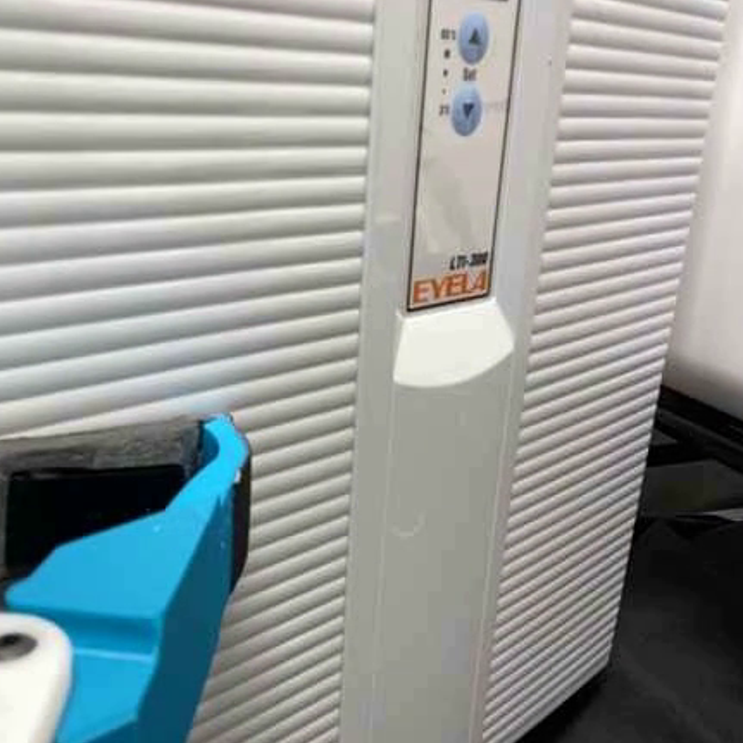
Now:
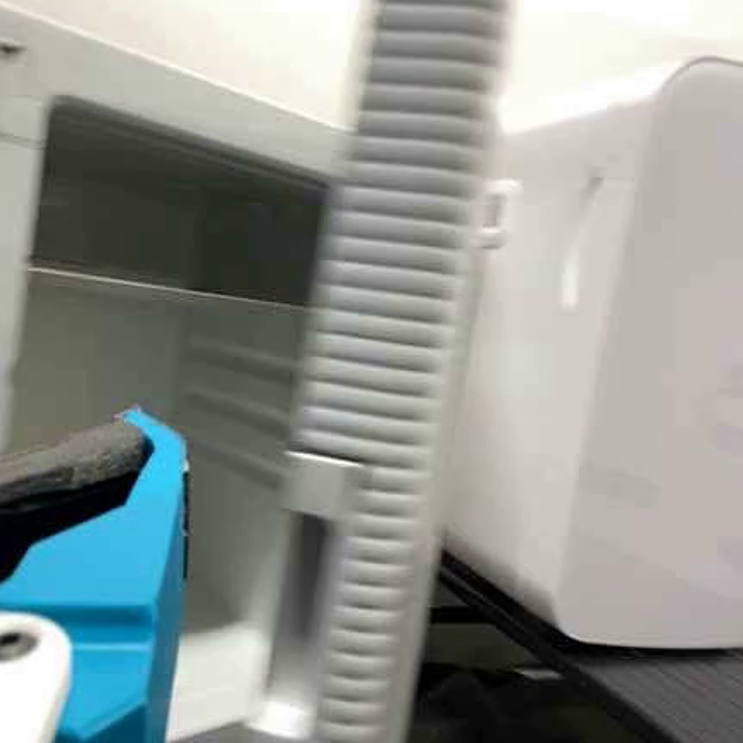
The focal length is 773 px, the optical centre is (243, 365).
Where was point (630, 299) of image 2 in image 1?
out of view
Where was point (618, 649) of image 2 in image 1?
out of view
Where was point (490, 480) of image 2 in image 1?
[739, 276]
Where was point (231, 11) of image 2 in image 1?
out of view
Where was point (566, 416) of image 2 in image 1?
out of view
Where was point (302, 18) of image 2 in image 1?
out of view
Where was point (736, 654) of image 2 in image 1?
out of view
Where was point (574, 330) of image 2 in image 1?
out of view
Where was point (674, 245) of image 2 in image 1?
out of view
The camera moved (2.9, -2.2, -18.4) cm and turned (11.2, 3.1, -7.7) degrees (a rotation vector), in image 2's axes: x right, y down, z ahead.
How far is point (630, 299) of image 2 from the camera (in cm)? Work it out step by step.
Same point in image 1: out of view, so can't triangulate
Depth by eye ≈ 43.2 cm
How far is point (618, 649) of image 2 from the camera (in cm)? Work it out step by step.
Same point in image 1: out of view, so can't triangulate
Depth by eye ≈ 48.6 cm
